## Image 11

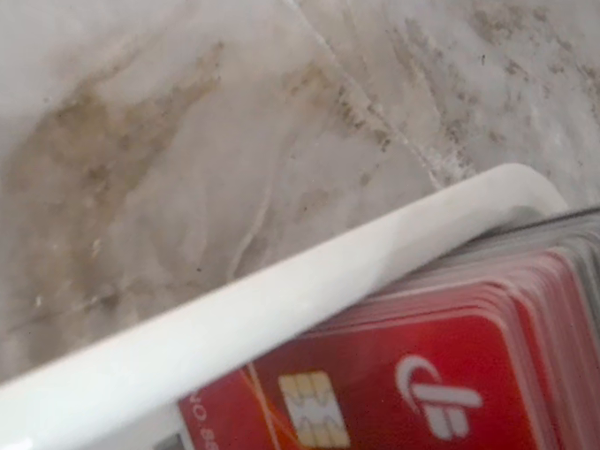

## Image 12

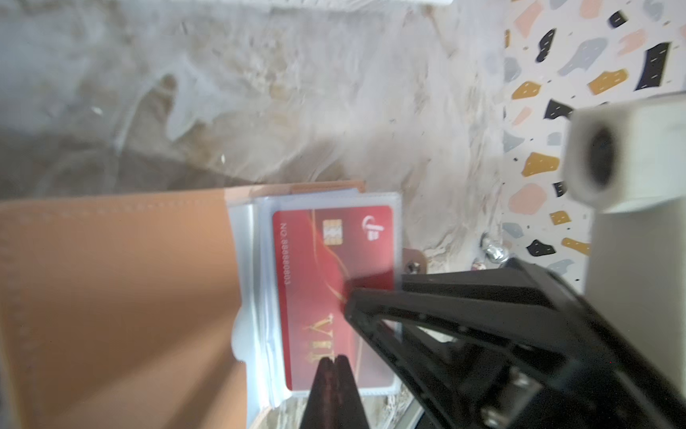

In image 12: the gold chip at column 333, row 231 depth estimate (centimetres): 11.4
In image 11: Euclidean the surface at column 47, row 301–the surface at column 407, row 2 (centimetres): 12.4
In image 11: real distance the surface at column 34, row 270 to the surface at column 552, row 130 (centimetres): 17.5
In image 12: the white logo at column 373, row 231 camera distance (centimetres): 11.4
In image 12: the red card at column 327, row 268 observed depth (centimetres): 11.7
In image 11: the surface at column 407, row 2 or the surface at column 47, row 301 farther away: surface at column 407, row 2
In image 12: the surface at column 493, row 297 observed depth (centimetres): 12.3
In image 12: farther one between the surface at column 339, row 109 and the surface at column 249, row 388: surface at column 339, row 109
